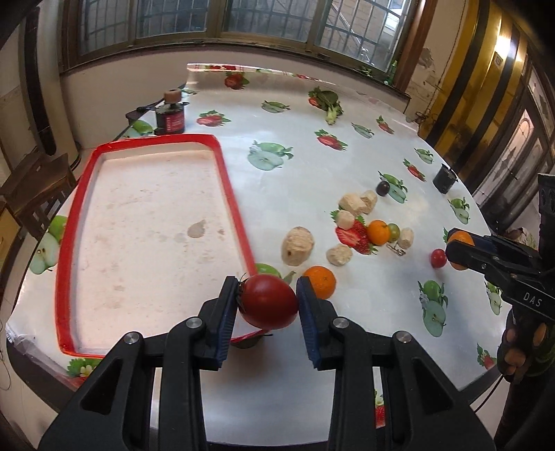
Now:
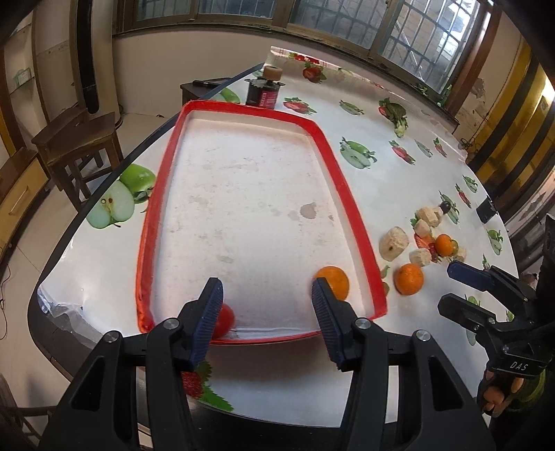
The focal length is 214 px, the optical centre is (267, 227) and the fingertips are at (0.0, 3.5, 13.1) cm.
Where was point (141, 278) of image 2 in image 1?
[57, 311]
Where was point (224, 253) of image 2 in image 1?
[118, 283]
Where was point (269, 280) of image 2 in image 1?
[154, 303]
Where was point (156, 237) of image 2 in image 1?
[70, 276]
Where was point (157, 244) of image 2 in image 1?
[72, 282]
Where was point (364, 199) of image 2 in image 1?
[268, 203]
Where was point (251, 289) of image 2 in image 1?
[139, 312]
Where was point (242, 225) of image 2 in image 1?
[133, 256]
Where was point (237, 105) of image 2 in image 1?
[140, 138]
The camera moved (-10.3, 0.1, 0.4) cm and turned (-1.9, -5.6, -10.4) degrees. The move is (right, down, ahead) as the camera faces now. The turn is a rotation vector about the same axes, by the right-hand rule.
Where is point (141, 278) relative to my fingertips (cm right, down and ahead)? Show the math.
Match in image 1: (57, 311)
Lens distortion: too large to triangulate
Estimated depth ~ 12.8 cm
Right of the camera ~ -8.8 cm
Down from the camera ~ 3.6 cm
From the fingertips = (right, down, depth) - fingertips = (-8.8, 3.6, 12.8) - (0.0, 3.5, 13.1) = (-8.8, 0.1, -0.3) cm
Between the fingers? no
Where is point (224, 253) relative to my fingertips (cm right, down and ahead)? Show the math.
Match in image 1: (118, 283)
Lens distortion: too large to triangulate
Estimated depth ~ 18.5 cm
Right of the camera = (x - centre x) * depth / focal length = (224 - 267) * 18.5 / 214 = -3.7 cm
Down from the camera = (y - centre y) * depth / focal length = (253 - 227) * 18.5 / 214 = 2.2 cm
From the fingertips = (right, down, depth) - fingertips = (-3.7, 2.2, 18.5) - (0.0, 3.5, 13.1) = (-3.7, -1.3, 5.4) cm
Between the fingers? no
